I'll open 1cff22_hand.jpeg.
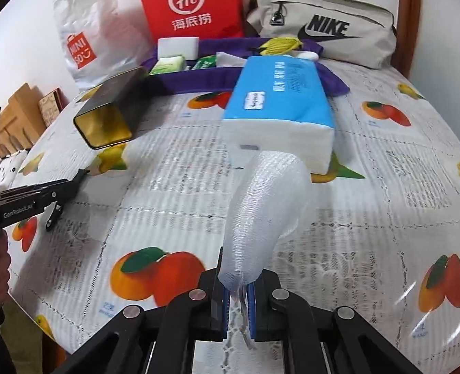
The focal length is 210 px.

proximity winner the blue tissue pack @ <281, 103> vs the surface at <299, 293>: the surface at <299, 293>
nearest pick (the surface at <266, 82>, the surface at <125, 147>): the surface at <266, 82>
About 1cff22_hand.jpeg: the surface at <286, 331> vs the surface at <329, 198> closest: the surface at <286, 331>
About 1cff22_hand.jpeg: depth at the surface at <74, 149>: 27.6 cm
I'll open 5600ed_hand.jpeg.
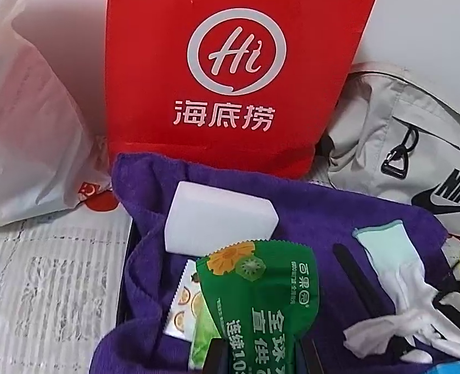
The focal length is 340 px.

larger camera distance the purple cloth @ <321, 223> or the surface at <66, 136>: the purple cloth @ <321, 223>
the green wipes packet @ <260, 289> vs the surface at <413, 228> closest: the green wipes packet @ <260, 289>
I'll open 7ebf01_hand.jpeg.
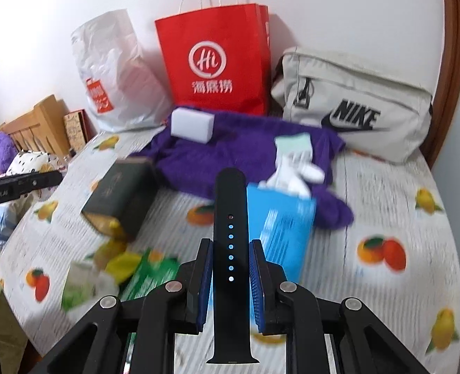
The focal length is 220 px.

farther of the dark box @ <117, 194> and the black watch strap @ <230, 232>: the dark box
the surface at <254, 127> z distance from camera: 44.0 cm
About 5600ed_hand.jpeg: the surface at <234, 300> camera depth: 12.0 cm
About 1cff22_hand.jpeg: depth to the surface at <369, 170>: 17.4 cm
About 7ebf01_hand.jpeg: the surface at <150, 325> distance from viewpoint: 5.4 cm
